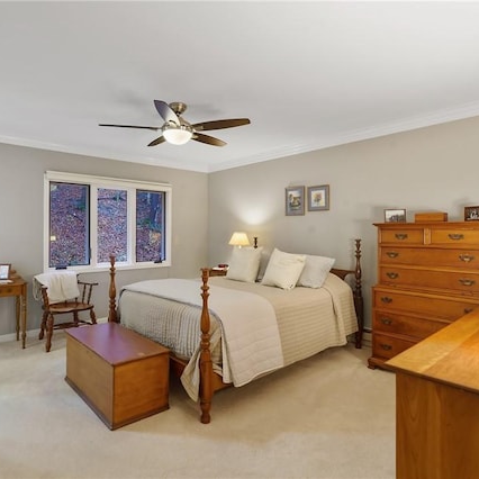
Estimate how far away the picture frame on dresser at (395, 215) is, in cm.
366.4
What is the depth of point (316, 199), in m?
4.406
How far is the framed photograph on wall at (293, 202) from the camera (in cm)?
468.0
